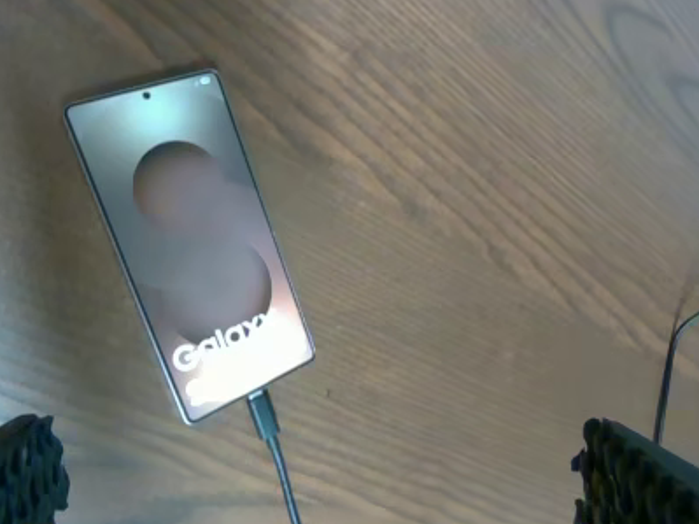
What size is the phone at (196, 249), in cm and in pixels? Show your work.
Real size ≈ 15.8 cm
Edge pixels: (138, 87), (248, 390)
Size in the image = sqrt((248 - 138)^2 + (390 - 87)^2) = 322 px
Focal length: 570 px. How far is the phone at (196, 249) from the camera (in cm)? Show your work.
Distance = focal length * real size / size in the image = 570 * 15.8 / 322 = 28.0 cm
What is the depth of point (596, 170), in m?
0.46
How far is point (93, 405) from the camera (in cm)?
26.3
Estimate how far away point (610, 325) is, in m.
0.47
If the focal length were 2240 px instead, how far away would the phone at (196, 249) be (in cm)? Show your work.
Distance = focal length * real size / size in the image = 2240 * 15.8 / 322 = 109.9 cm
